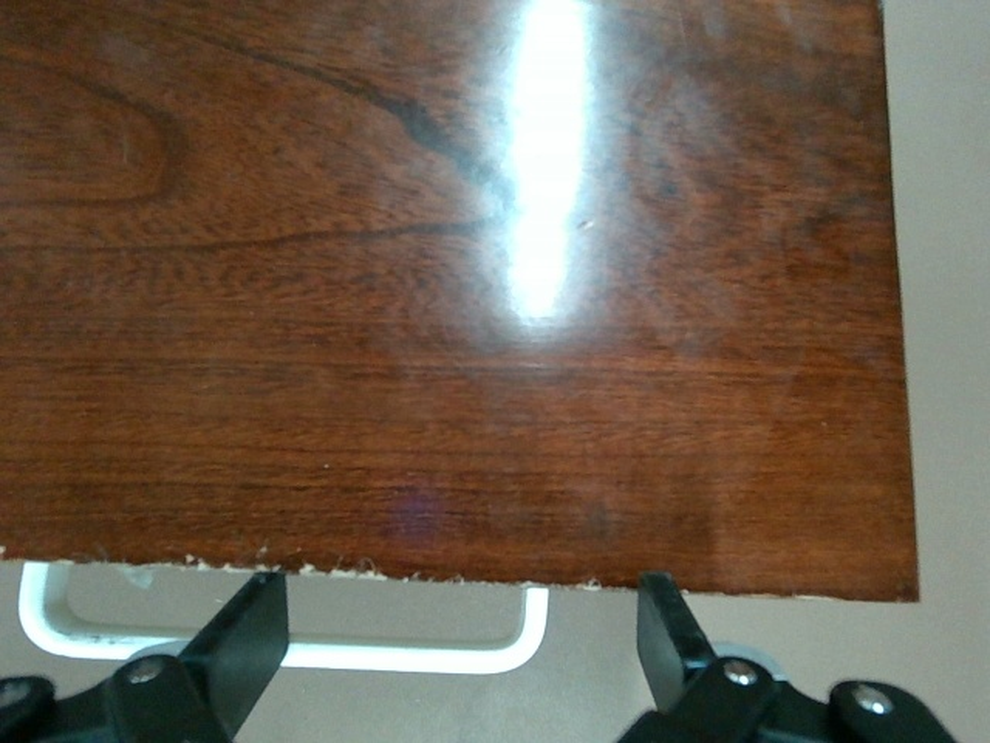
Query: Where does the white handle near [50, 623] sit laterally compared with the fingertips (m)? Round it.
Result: Left by 0.13 m.
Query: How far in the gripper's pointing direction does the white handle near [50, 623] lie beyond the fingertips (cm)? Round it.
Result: Around 2 cm.
